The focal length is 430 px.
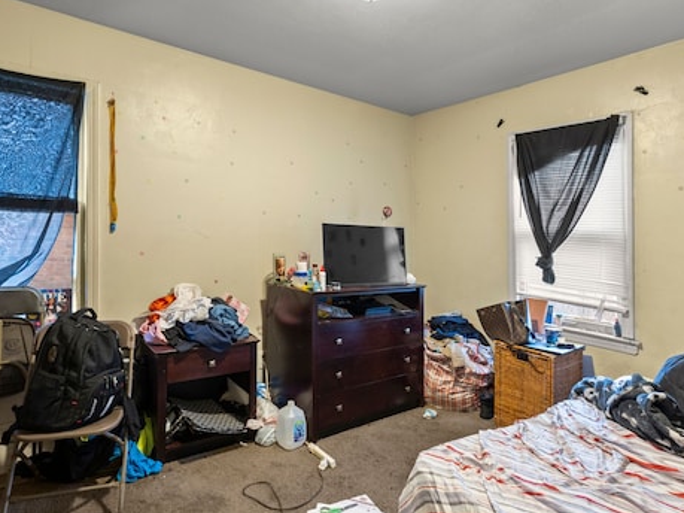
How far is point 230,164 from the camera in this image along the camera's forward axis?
2900 millimetres

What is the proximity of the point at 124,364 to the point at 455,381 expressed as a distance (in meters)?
2.21

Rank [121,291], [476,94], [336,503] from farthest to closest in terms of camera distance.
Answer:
[476,94], [121,291], [336,503]

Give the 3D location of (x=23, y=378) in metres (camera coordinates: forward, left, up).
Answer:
(2.01, 1.58, -0.60)

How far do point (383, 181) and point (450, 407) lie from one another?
196 cm

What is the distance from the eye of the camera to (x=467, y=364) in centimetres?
310

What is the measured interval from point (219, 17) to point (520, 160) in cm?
233

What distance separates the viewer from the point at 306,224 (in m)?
3.31

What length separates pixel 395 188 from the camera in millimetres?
3953

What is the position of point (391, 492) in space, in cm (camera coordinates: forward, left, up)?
(207, -23, -115)

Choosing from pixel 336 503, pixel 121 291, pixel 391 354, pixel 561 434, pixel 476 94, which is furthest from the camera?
pixel 476 94

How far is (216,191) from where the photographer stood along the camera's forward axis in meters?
2.84

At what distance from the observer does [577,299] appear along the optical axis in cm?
311

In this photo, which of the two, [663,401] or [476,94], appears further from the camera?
[476,94]

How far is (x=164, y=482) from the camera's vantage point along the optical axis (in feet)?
6.87

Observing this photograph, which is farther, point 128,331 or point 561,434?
point 128,331

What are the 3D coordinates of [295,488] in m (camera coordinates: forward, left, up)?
(2.09, 0.23, -1.15)

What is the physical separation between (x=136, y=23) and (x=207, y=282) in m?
1.59

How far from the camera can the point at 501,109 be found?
11.4 ft

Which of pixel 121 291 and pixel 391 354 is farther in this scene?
pixel 391 354

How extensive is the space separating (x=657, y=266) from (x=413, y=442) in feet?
6.13

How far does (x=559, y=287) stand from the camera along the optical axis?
3.21 metres

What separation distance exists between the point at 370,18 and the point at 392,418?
2488 mm
